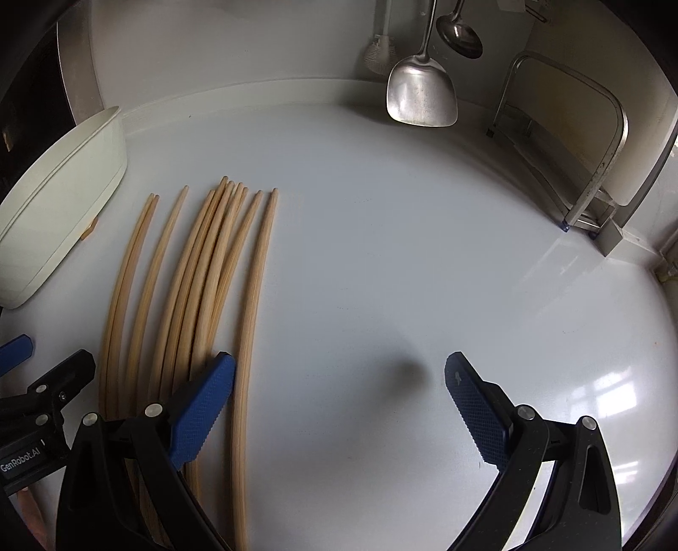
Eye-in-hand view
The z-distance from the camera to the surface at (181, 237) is 15.6 centimeters.
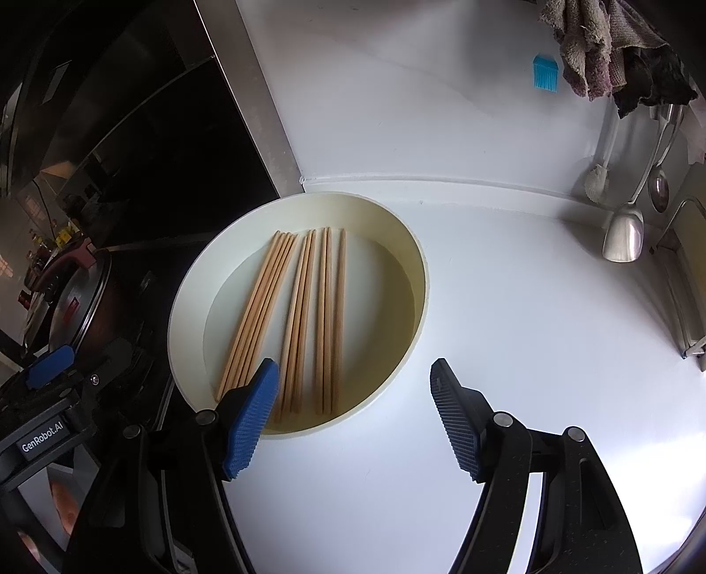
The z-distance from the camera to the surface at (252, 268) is 35.2 centimeters.
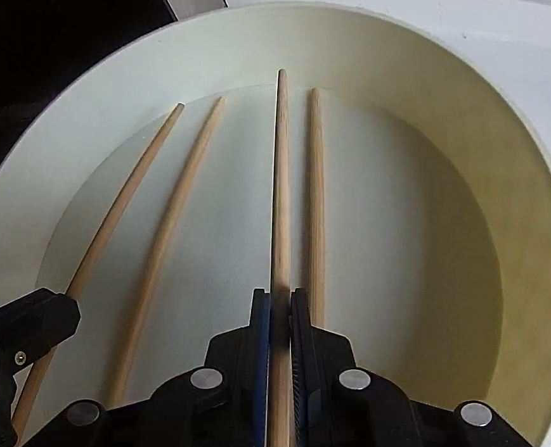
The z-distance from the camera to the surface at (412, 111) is 18.9 centimeters.
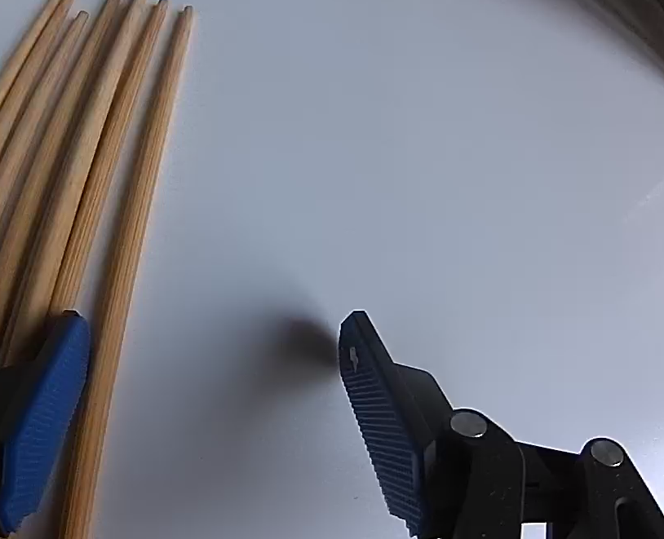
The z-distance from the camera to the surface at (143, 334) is 12.3 centimeters.
